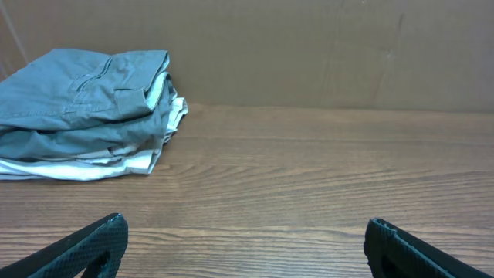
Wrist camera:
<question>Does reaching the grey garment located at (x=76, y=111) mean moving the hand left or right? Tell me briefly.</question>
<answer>Going by the photo, left.</answer>
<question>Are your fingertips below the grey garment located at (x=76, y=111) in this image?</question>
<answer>Yes.</answer>
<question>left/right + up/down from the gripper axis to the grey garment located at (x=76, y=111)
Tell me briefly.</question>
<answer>Shift 23.4 centimetres left and 4.2 centimetres down.</answer>
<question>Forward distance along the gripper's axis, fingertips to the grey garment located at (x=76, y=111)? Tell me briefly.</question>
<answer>That'd be 24.9 centimetres.</answer>
